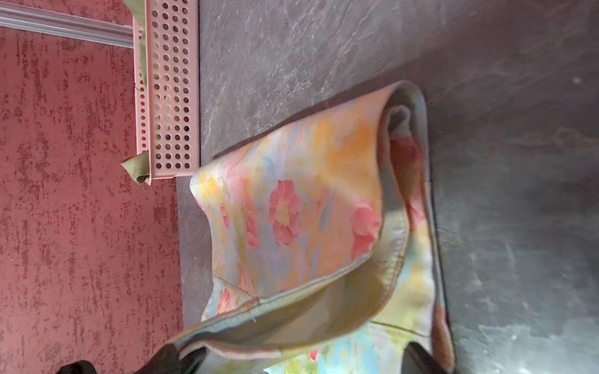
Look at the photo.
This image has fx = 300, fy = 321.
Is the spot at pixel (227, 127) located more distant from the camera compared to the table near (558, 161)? Yep
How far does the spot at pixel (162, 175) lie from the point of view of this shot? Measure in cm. Around 48.7 centimetres
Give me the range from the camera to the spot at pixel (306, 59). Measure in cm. Around 24.0 centimetres
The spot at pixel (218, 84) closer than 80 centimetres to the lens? Yep
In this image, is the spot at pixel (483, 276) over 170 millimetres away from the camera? Nope
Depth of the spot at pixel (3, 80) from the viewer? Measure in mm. Around 611 millimetres
